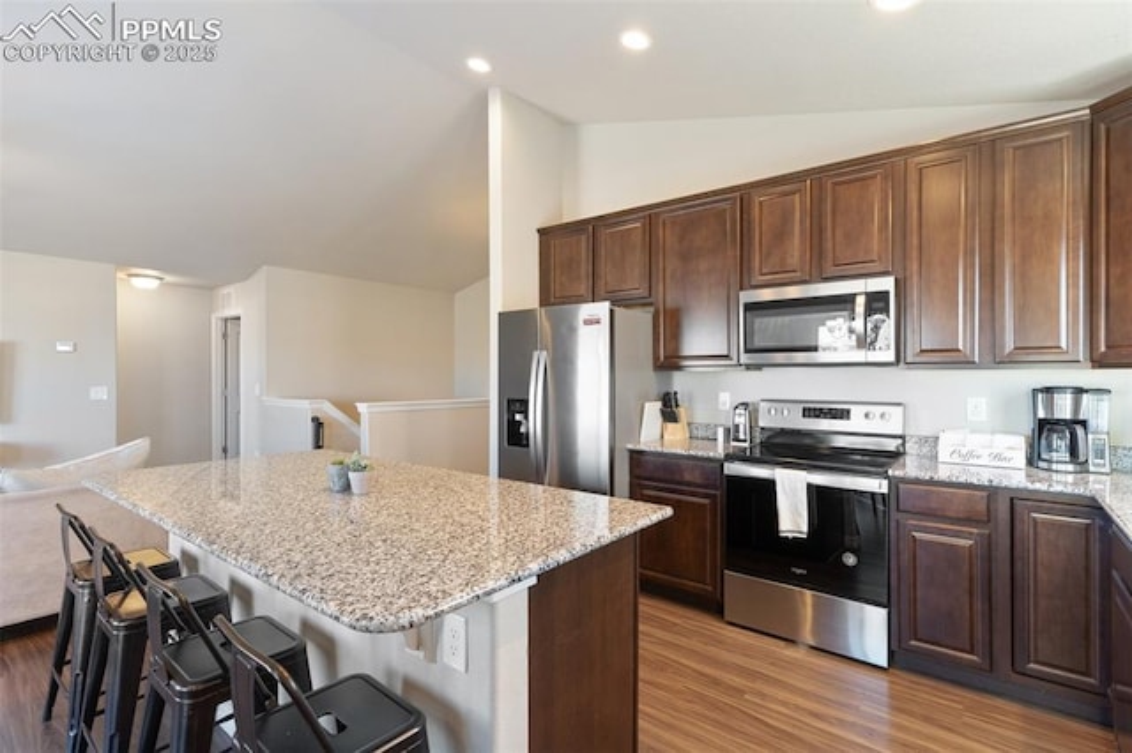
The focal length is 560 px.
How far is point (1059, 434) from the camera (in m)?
2.378
